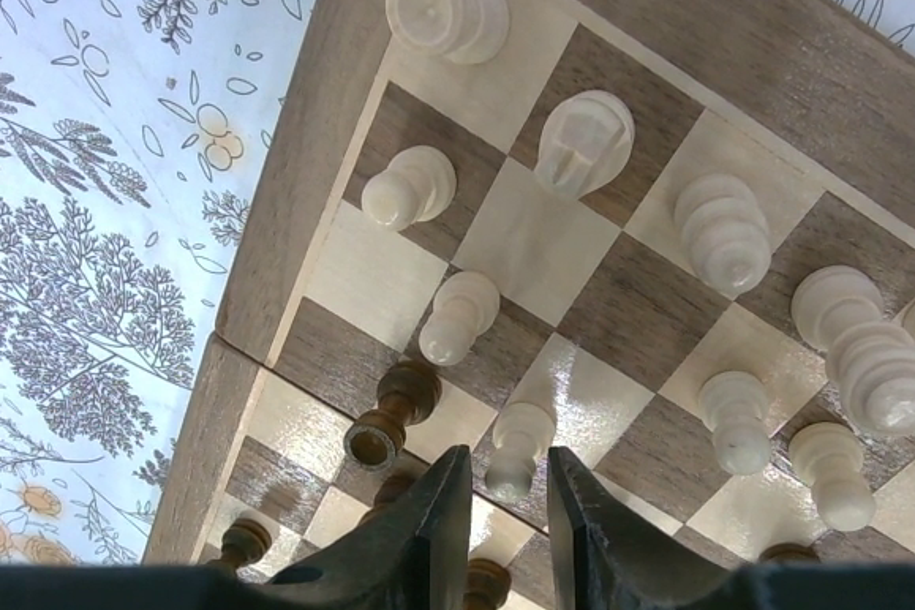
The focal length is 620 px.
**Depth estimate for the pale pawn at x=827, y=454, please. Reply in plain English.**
The pale pawn at x=827, y=454 has a depth from the camera of 14.5 cm.

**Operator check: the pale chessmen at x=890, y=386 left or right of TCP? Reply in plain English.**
The lateral correction needed for the pale chessmen at x=890, y=386 is to the right.

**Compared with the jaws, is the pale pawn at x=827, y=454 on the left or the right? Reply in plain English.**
The lateral correction needed for the pale pawn at x=827, y=454 is to the right.

